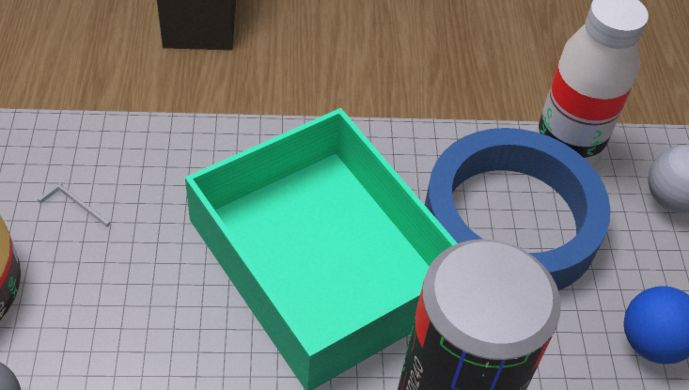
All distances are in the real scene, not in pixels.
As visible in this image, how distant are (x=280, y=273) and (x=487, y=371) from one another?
0.598 feet

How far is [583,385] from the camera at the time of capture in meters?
0.48

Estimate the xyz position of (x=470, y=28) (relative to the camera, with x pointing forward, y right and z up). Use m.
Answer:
(1.806, 0.242, 0.319)

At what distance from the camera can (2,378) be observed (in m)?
0.43

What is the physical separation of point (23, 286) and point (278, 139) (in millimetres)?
156

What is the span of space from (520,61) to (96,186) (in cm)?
132.9

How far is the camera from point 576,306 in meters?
0.51

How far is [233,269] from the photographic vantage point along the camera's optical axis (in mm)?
493

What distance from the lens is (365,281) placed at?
0.51m

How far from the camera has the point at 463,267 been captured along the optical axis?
1.186ft

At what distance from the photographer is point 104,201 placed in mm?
535

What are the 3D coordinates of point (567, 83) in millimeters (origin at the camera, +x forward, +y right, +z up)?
(523, 124, 62)

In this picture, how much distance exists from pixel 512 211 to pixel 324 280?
12.1cm

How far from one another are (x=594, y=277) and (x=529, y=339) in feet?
0.63

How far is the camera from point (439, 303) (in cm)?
35.1

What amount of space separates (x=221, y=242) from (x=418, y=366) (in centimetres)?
15.3

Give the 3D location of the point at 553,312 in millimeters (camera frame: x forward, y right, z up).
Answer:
(353, 78, -44)

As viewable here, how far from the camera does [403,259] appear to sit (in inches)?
20.46
